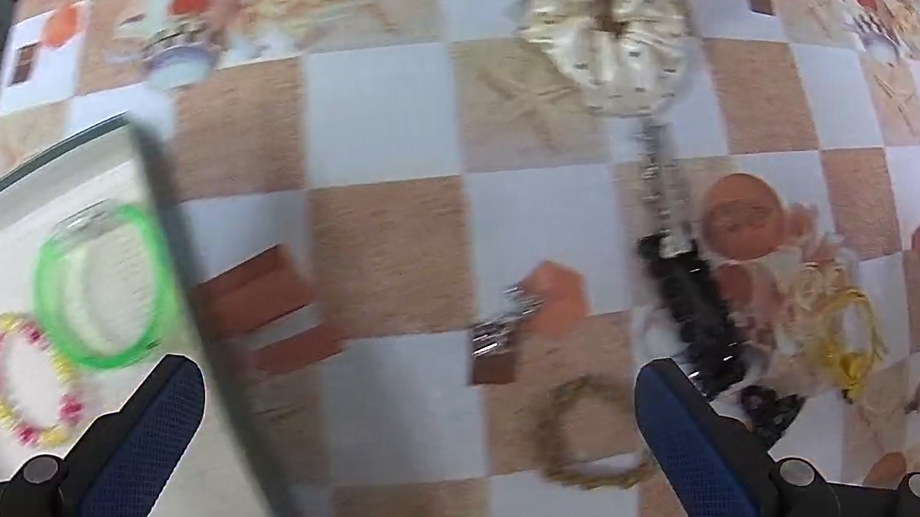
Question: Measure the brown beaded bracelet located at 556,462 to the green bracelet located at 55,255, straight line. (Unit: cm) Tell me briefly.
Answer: About 25.4 cm, straight-line.

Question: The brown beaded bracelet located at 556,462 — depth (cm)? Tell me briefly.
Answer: Approximately 19.8 cm.

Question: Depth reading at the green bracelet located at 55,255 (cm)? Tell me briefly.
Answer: It's roughly 21.0 cm from the lens.

